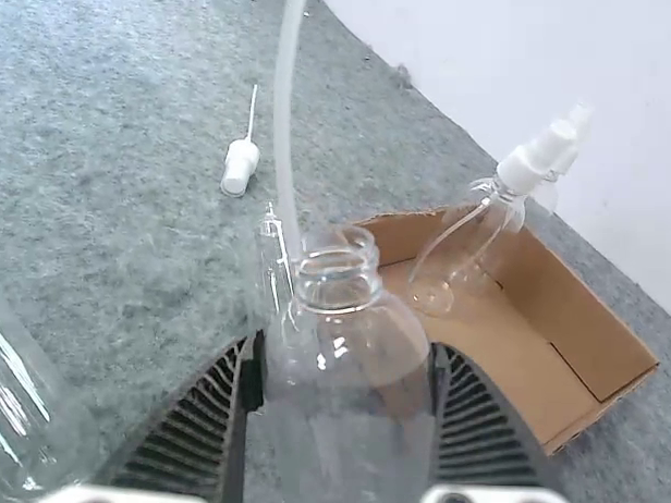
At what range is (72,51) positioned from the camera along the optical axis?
1.308 ft

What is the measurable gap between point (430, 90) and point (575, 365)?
0.351 metres

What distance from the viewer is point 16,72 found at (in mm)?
359

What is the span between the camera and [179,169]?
13.65 inches

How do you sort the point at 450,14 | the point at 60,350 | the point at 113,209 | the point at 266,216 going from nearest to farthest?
1. the point at 60,350
2. the point at 113,209
3. the point at 266,216
4. the point at 450,14

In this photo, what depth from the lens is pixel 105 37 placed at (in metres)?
0.427

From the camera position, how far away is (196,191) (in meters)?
0.338

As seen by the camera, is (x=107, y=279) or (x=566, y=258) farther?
(x=566, y=258)

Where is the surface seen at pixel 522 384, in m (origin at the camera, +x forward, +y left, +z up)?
(0.318, -0.121, -0.087)

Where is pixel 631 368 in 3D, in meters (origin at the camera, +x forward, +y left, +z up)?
(0.305, -0.185, -0.073)

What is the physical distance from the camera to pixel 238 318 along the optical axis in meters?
0.280

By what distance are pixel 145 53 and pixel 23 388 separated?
0.316 metres

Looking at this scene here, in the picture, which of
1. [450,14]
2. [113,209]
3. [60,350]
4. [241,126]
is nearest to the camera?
[60,350]

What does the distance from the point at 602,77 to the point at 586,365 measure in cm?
25.8

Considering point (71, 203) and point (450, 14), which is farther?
point (450, 14)

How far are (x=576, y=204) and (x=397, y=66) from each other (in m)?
0.264

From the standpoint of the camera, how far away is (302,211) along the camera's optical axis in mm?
361

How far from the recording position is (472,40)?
509 mm

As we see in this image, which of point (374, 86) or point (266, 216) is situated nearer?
point (266, 216)

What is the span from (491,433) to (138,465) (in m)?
0.061

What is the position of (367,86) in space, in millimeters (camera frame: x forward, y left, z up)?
(537, -35, 181)

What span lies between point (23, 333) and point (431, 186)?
0.329 metres

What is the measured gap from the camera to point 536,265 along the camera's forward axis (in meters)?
0.346
